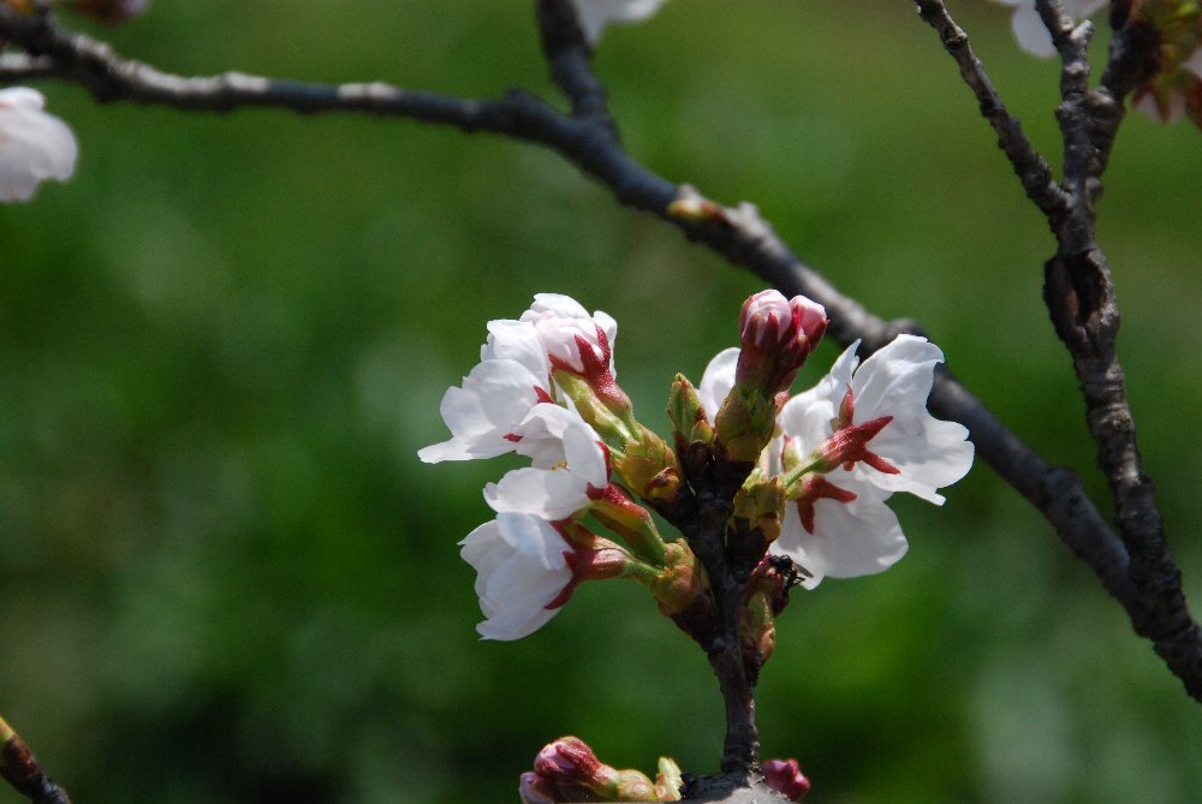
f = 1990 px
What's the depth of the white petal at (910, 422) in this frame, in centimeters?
23.3cm
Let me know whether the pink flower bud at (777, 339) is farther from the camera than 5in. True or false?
True
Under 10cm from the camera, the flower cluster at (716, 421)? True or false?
False
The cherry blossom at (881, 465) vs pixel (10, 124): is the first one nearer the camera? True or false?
True
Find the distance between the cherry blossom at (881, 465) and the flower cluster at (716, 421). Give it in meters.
0.022m
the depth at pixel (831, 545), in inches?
9.7in
